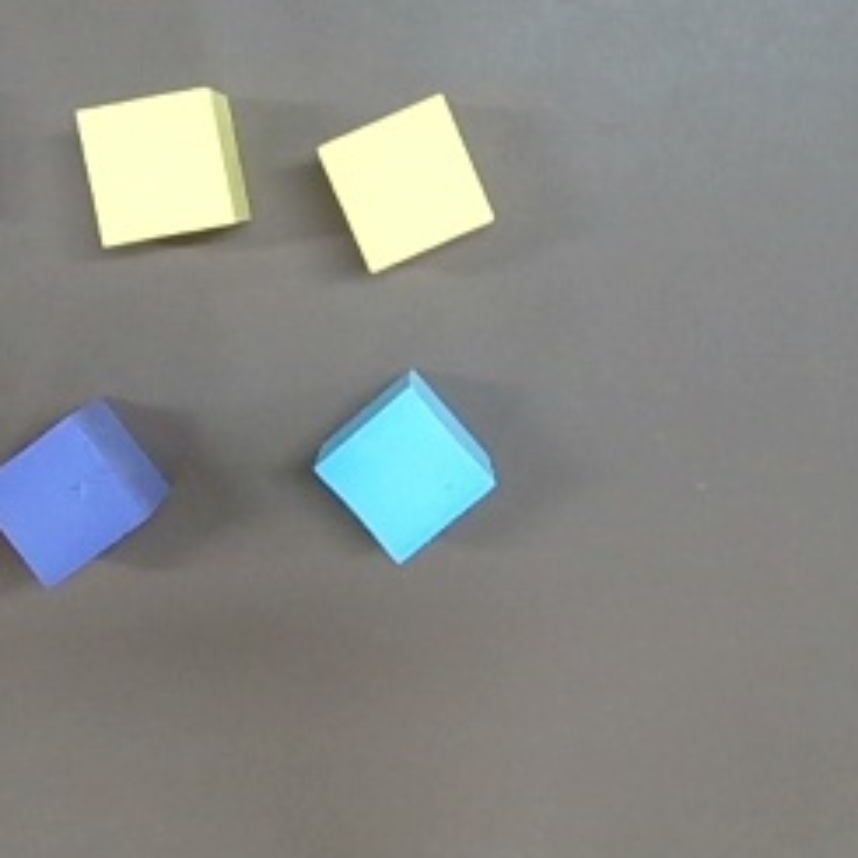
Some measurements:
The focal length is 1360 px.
Before I do anything, I need to know how wide the purple block at (x=82, y=485) is.
(A) 15.2 cm (B) 3.5 cm (C) 7.3 cm
(C)
Let's figure out how wide the light blue cube at (x=407, y=467) is.
(A) 2.7 cm (B) 6.5 cm (C) 1.7 cm (D) 4.2 cm
(B)
In this picture, how far from the camera is the purple block at (x=82, y=485)?
(A) 178.4 cm (B) 62.7 cm (C) 105.7 cm (D) 37.1 cm
(B)
